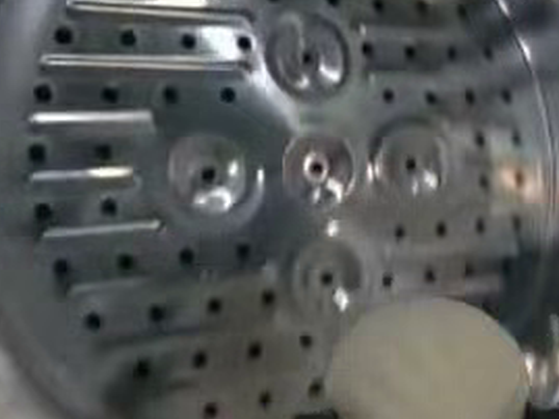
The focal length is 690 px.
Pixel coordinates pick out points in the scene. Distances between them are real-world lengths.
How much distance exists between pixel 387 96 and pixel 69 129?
0.147 meters

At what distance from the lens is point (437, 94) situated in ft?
1.143

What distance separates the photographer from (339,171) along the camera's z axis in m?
0.334

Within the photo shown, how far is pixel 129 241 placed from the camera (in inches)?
12.08

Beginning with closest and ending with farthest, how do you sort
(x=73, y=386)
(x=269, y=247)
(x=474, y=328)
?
1. (x=474, y=328)
2. (x=73, y=386)
3. (x=269, y=247)

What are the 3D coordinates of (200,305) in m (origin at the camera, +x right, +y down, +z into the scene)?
(-0.034, 0.044, 0.316)

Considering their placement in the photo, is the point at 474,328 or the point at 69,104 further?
the point at 69,104

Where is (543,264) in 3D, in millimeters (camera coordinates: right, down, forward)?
(142, 29, 350)

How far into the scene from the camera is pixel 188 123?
1.033 ft

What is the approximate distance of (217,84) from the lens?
320 millimetres

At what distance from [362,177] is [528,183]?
0.094 meters

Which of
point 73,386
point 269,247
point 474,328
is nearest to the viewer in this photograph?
point 474,328

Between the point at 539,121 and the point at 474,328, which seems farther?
the point at 539,121

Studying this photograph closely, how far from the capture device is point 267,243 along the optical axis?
1.067ft

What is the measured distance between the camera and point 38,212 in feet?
0.963

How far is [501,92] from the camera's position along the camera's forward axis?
0.355 metres

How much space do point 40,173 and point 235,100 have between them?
3.43 inches

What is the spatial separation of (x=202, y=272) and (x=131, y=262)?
1.19 inches

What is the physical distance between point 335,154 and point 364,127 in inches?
0.80

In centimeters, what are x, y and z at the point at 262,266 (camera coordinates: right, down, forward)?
(-0.7, 2.7, 32.4)

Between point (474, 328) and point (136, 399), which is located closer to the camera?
point (474, 328)

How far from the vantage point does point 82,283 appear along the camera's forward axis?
300 millimetres

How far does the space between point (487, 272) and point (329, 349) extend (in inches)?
3.72
